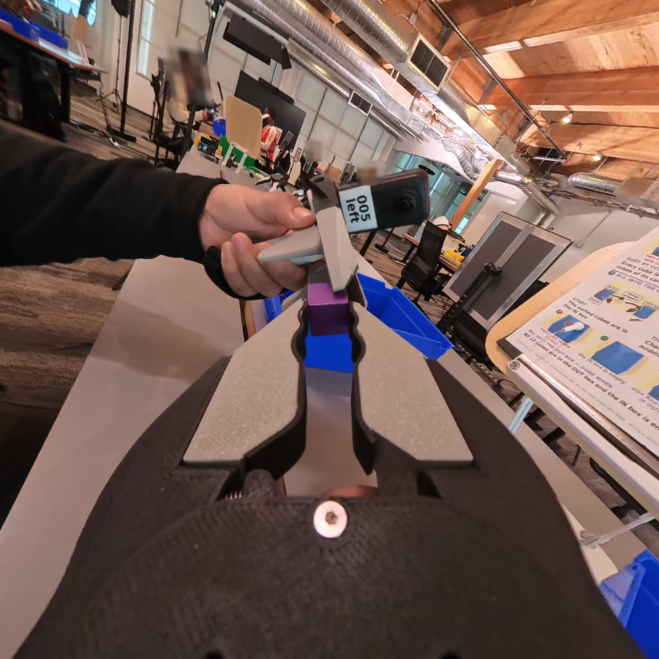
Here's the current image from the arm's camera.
The point at (638, 89) has a depth from the camera of 3128 mm.
The point at (187, 251) has a depth from the camera of 260 mm.
The point at (159, 455) has a depth from the camera of 64 mm.
The point at (66, 13) has a depth from the camera of 3558 mm.
The point at (553, 478) has a depth from the camera of 467 mm.
The point at (542, 579) has a depth from the camera of 43 mm.
Relative to the camera, the point at (16, 460) sits at a depth of 288 mm.
